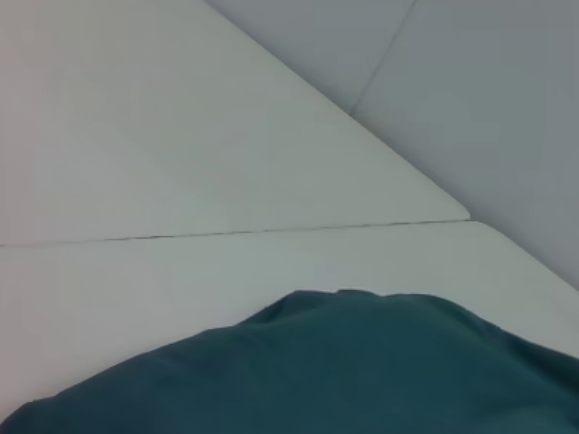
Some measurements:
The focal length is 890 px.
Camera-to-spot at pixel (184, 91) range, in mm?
~798 mm

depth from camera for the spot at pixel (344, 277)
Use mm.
~619 mm

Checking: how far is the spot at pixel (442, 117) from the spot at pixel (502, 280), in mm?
~232 mm

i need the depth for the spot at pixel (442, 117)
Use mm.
~943 mm

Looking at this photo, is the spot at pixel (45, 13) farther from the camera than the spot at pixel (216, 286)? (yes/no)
yes

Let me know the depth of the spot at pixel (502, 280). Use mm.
~779 mm

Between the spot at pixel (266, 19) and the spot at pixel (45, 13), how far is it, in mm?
~345 mm

